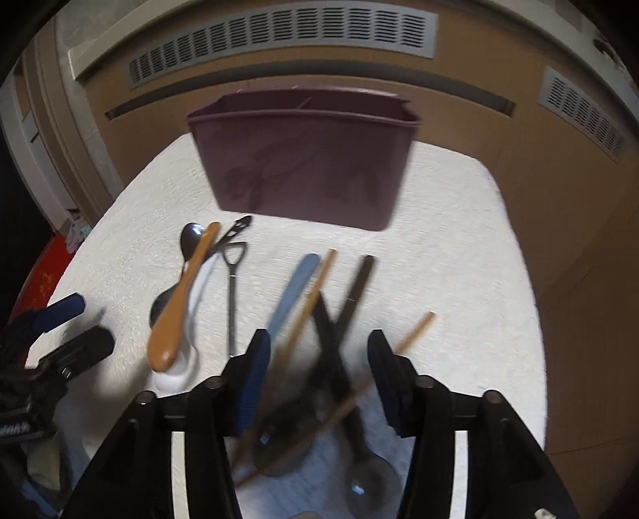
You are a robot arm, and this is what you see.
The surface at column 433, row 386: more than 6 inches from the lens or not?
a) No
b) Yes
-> a)
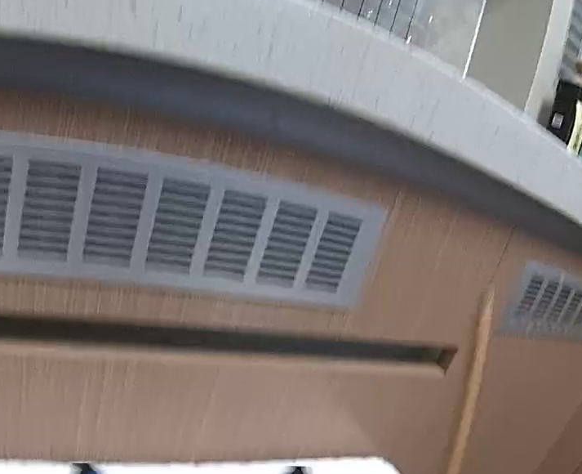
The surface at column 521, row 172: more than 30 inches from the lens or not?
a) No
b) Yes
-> a)
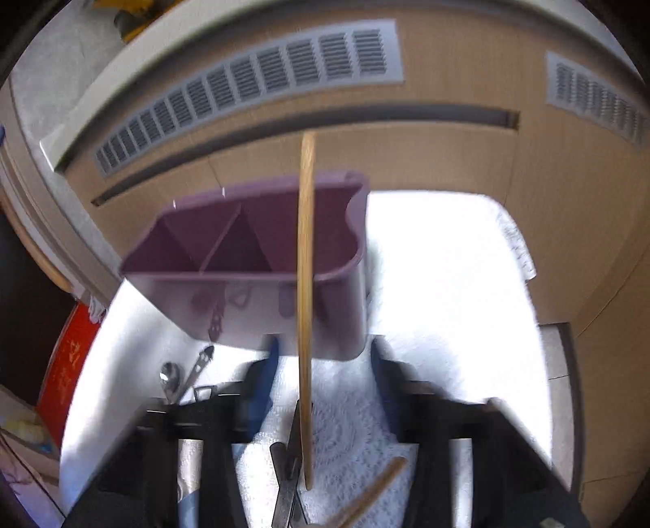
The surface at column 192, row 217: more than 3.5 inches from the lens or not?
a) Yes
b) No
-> a)
